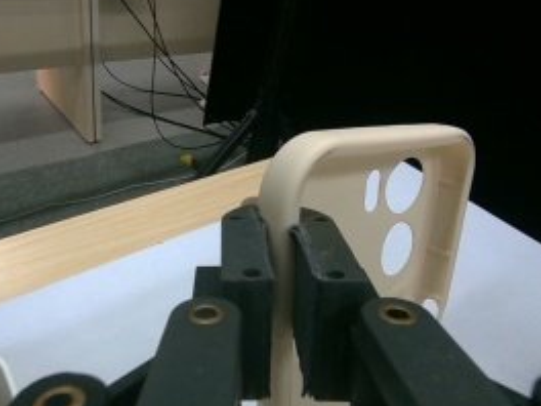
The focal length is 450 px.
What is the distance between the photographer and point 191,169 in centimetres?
173.7

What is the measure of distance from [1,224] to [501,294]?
4.472 feet

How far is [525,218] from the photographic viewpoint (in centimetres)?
107.5

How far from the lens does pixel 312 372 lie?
0.08 m

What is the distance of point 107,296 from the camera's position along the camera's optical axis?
36.7cm

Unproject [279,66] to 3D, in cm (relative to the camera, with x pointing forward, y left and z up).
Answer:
(146.4, -2.7, 44.3)

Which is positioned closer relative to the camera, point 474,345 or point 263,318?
point 263,318

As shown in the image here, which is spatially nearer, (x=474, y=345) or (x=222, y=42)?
(x=474, y=345)

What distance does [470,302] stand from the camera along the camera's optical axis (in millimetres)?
451

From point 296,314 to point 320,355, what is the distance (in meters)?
0.02

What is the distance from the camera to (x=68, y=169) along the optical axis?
1595 millimetres

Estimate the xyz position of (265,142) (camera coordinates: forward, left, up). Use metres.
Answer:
(1.626, 0.021, 0.219)

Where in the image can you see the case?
[408, 204]

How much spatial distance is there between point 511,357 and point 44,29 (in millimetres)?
1560

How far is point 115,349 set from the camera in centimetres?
33.0

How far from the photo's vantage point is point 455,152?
19.3 cm

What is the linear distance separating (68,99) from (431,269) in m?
1.86

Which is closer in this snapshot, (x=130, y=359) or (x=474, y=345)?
(x=130, y=359)
